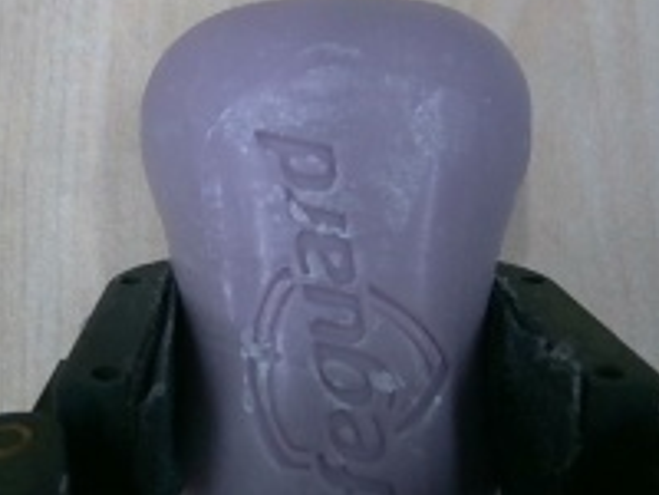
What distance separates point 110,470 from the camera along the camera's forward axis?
69mm

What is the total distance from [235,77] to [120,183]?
52 millimetres

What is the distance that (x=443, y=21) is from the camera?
0.080m

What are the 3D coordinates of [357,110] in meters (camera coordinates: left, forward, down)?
(-0.003, 0.075, -0.014)

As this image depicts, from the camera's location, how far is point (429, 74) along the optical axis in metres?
0.076

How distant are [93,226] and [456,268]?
0.067 m

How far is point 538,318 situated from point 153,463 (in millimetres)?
45

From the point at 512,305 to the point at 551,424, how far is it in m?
0.016

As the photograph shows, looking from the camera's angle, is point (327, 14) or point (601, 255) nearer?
point (327, 14)

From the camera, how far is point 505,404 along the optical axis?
84 millimetres

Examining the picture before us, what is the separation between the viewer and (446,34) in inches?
3.11

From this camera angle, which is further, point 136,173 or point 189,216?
point 136,173

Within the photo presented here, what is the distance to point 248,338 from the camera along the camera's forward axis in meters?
0.077

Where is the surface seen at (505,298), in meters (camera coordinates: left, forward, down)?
(-0.021, 0.088, 0.006)

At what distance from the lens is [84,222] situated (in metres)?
0.120

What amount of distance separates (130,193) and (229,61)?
50 mm

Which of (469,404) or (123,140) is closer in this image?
(469,404)

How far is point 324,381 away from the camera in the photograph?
0.076m

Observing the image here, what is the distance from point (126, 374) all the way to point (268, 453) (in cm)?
1.8

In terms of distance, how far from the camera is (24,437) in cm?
6.6

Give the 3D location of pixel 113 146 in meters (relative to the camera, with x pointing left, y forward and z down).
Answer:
(0.037, 0.120, -0.017)
